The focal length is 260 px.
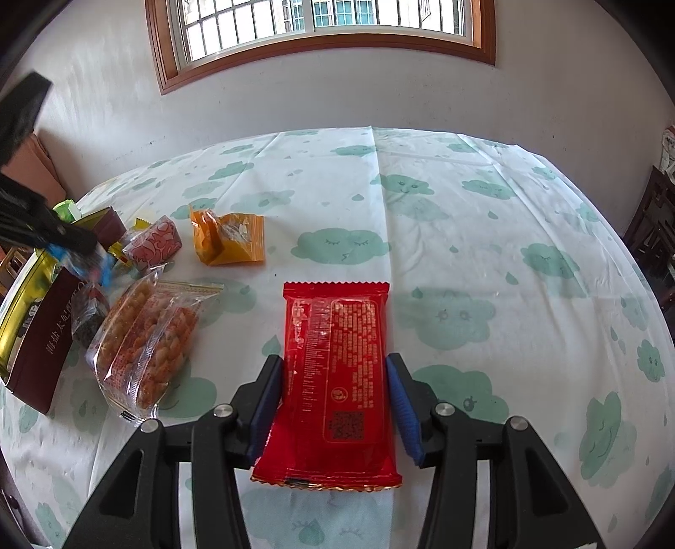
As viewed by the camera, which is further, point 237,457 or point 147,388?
point 147,388

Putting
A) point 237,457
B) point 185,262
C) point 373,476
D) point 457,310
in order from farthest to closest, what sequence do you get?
point 185,262
point 457,310
point 373,476
point 237,457

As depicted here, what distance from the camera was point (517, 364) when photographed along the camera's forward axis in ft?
0.39

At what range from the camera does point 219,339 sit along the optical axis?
0.483ft

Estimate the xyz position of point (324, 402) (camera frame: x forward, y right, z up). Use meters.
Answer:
(0.105, -0.003, -0.048)

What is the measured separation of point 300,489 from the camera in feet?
0.30

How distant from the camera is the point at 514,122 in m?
0.76

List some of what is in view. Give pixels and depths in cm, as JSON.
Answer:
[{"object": "red flat packet", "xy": [338, 371], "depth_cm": 11.4}, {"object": "cloud-print tablecloth", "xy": [464, 236], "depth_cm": 19.1}]

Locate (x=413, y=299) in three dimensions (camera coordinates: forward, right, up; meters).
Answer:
(0.155, 0.050, -0.005)

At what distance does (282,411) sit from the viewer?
0.337 feet

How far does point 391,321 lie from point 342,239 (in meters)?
0.08

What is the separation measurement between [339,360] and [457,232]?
0.15 meters

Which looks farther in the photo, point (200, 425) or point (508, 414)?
point (508, 414)

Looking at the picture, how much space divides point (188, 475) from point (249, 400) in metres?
0.07

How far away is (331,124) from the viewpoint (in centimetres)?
95.8

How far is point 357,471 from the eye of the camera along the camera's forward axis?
0.282 ft

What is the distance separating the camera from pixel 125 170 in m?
1.15

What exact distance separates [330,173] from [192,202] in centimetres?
17.5
